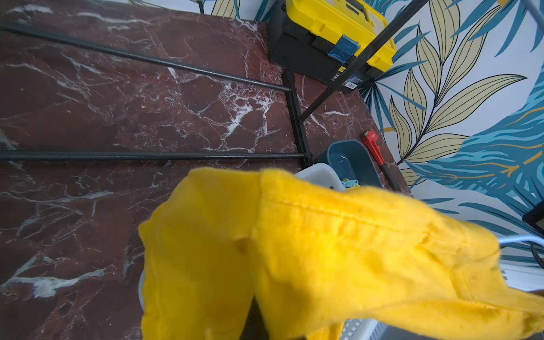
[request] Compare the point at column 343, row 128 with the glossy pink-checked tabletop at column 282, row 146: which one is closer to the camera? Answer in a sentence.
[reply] I don't see a glossy pink-checked tabletop.
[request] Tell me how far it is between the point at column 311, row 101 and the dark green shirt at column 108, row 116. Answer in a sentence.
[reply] I'd need a view that shows the dark green shirt, and this one doesn't.
[request] At which pixel can you see the tabletop, and how far away, in cm?
[reply] column 117, row 103, 34 centimetres
[request] Where in the image do you see a dark teal bin, and how far from the camera (in cm)?
[reply] column 353, row 158, 56 centimetres
